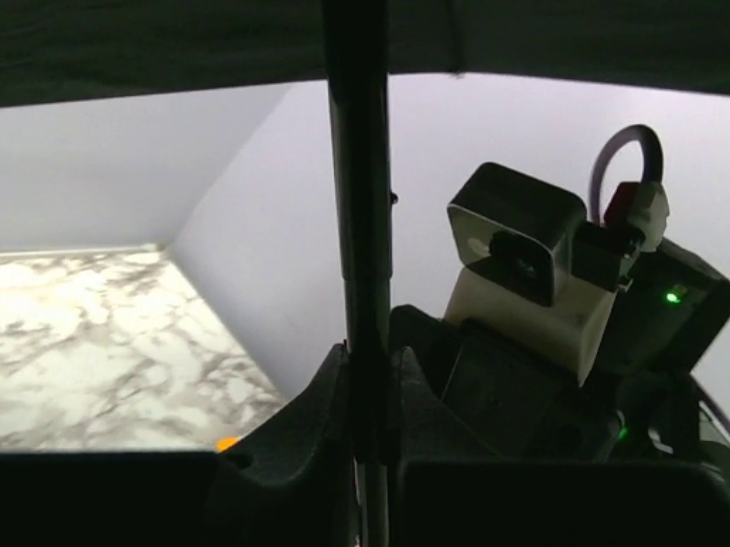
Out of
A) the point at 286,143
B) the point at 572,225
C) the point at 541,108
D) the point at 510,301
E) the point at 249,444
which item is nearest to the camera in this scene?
the point at 249,444

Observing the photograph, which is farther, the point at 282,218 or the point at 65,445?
the point at 282,218

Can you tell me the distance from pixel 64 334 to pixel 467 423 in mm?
613

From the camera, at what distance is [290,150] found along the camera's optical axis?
87.0 centimetres

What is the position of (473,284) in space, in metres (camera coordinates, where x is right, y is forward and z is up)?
(0.042, 0.211, -0.004)

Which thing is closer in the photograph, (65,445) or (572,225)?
(572,225)

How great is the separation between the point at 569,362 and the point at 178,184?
77.7 centimetres

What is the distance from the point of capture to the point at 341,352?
0.438 ft

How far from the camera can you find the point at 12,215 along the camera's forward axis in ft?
2.228

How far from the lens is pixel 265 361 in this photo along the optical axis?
894 millimetres

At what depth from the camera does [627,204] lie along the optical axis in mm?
197

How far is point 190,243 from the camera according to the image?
963 mm

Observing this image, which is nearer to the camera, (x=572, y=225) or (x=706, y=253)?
(x=572, y=225)

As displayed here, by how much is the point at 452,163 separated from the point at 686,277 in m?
0.568

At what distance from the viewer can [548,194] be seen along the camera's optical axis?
176 millimetres

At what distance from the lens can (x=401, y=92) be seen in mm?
794

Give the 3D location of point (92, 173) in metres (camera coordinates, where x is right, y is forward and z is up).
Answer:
(-0.341, 0.717, 0.126)

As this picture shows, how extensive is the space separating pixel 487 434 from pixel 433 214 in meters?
0.613

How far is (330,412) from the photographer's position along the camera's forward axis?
96mm

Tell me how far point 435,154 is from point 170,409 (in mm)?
484

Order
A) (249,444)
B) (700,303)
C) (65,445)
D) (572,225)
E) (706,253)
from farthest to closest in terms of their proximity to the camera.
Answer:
(706,253)
(65,445)
(700,303)
(572,225)
(249,444)

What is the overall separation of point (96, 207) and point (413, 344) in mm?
694

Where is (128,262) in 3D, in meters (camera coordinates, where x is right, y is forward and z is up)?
(-0.354, 0.852, 0.017)
